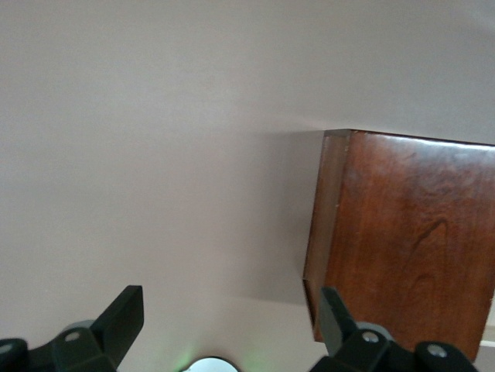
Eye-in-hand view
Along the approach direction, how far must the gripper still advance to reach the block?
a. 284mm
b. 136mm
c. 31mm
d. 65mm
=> a
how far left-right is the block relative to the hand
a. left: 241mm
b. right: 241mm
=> b
